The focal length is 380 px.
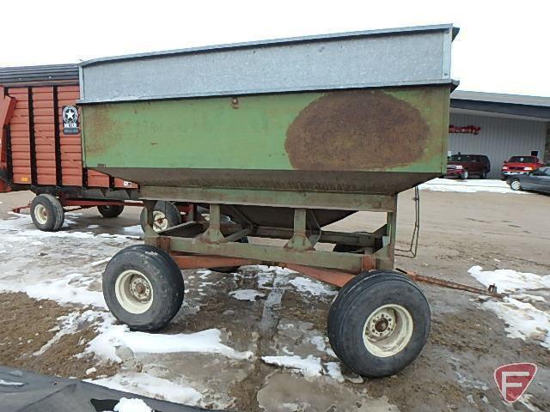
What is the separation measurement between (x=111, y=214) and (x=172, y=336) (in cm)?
681

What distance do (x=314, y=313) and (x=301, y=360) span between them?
92 cm

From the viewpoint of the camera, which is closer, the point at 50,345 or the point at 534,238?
the point at 50,345

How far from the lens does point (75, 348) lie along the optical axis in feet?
10.0

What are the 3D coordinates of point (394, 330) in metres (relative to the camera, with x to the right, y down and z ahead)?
(0.89, 0.93, 2.85)

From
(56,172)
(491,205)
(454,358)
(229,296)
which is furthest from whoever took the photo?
(491,205)

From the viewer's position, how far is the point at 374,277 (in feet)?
9.00

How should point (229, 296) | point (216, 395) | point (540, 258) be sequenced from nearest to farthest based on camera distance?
point (216, 395), point (229, 296), point (540, 258)

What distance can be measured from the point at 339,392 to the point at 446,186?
17918 millimetres

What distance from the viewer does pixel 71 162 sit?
7.47m

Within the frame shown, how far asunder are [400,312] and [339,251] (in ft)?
5.23

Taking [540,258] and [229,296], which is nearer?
[229,296]

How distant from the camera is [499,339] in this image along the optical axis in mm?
3438

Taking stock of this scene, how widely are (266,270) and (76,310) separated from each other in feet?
7.61

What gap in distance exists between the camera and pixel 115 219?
359 inches

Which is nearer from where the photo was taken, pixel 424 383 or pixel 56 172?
pixel 424 383

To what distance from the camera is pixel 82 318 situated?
3598 mm

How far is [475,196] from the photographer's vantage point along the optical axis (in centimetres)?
1532

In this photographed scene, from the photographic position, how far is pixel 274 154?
2805 millimetres

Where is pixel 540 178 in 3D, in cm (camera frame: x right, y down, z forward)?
(1137, -119, 1622)

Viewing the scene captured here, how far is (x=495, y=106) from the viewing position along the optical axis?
838 inches

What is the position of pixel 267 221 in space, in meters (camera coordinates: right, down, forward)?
(-0.08, 0.16, 4.13)

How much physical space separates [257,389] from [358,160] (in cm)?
172
